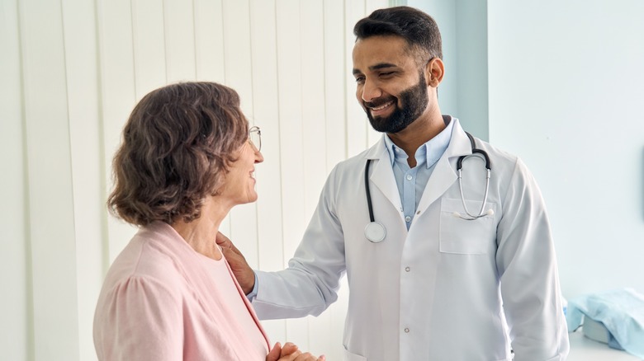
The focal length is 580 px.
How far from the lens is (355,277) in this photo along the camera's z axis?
1.61 m

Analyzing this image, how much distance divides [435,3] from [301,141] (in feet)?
3.23

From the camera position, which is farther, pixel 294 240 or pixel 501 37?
pixel 501 37

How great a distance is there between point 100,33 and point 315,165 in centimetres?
89

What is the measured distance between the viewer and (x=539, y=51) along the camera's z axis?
2.73 m

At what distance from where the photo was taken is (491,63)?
2.59 meters

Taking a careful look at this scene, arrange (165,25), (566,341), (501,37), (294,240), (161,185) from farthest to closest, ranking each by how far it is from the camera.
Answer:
(501,37)
(294,240)
(165,25)
(566,341)
(161,185)

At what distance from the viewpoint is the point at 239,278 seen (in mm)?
1511

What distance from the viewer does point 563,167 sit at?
2.82 metres

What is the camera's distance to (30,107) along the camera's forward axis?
5.09 feet

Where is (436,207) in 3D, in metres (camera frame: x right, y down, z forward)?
(0.30, 0.07, 1.53)

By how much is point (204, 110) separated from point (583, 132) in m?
2.34

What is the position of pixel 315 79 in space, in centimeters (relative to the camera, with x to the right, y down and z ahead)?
(-2, -38, 219)

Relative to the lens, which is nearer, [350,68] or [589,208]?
[350,68]

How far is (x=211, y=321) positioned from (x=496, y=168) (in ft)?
2.93

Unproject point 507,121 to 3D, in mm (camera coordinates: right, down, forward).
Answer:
(843, -268, 2652)

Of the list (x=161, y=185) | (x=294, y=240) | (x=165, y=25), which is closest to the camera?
(x=161, y=185)

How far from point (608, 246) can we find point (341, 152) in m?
1.55

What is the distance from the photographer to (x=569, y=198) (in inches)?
112

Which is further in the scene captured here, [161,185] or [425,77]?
[425,77]

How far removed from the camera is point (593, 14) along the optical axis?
284cm

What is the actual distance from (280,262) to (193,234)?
1.02 metres

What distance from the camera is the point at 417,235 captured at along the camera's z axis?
4.97 feet
